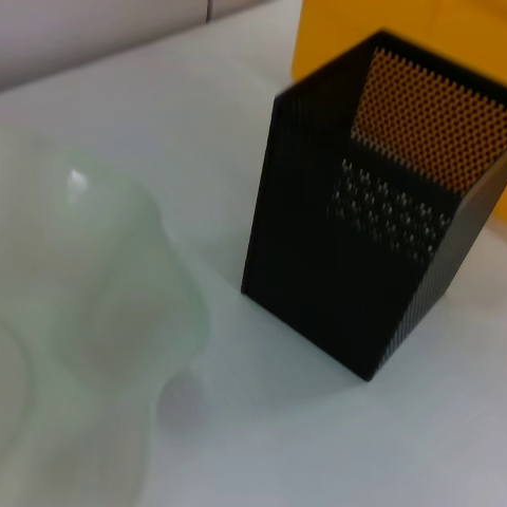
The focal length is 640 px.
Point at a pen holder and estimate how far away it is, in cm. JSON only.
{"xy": [374, 211], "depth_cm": 21.4}
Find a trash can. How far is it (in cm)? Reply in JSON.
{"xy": [342, 222], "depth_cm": 22.7}
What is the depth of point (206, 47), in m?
0.44
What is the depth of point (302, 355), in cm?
28.0
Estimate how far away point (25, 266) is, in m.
0.29
